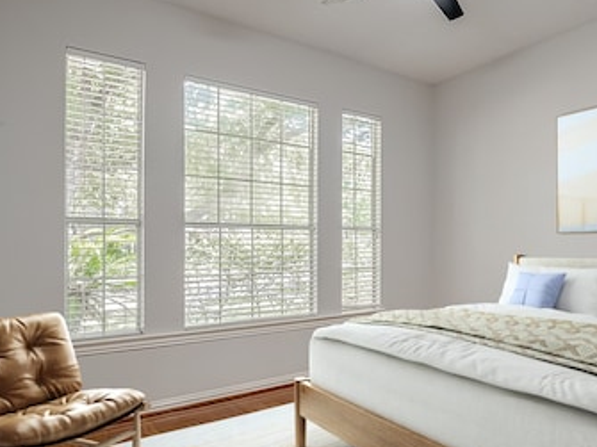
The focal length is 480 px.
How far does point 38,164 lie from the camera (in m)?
3.37

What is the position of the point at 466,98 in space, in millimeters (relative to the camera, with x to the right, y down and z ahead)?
(1682, -1238, 4532)

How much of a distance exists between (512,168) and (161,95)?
2.88 m

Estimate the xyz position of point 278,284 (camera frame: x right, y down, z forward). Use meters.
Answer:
(-0.12, 0.52, 4.11)

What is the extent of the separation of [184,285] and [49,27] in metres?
1.85

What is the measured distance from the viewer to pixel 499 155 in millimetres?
4112

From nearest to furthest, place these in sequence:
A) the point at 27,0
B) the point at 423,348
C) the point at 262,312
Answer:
the point at 423,348 < the point at 27,0 < the point at 262,312

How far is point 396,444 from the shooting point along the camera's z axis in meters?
1.91

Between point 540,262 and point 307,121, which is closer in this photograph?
point 540,262

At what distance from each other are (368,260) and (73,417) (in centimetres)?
285

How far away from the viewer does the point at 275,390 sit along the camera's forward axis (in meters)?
3.88

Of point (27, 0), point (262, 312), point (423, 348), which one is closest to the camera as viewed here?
point (423, 348)

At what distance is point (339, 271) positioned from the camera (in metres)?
4.35

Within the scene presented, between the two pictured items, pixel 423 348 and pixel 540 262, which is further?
pixel 540 262

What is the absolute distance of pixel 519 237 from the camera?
388 cm

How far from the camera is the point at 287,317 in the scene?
4108 mm

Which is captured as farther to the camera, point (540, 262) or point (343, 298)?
point (343, 298)

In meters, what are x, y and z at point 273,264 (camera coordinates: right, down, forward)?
(-0.16, 0.35, 4.09)

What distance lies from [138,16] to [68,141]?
1.00 meters

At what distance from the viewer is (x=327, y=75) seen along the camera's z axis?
4357mm

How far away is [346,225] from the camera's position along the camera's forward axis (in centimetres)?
444

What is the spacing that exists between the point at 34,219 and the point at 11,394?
1.19m

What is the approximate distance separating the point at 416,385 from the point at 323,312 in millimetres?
2434
